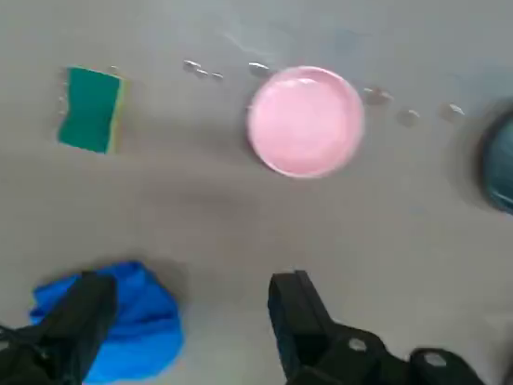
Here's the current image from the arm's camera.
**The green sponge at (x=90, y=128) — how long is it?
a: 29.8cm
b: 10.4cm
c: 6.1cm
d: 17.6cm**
b: 10.4cm

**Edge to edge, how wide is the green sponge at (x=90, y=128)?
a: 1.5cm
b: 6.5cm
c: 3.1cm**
b: 6.5cm

